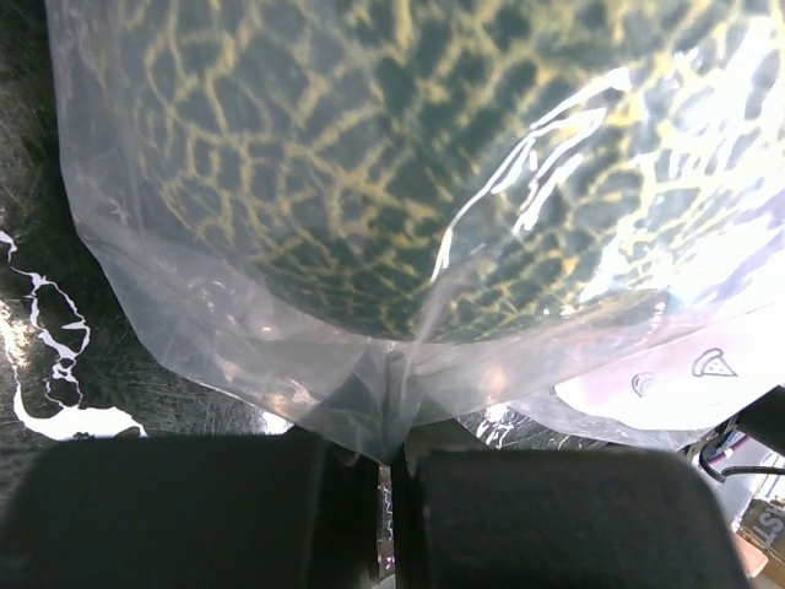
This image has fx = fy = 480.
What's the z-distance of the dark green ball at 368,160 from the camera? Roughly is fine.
about 68 mm
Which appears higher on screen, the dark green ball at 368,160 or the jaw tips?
the dark green ball at 368,160
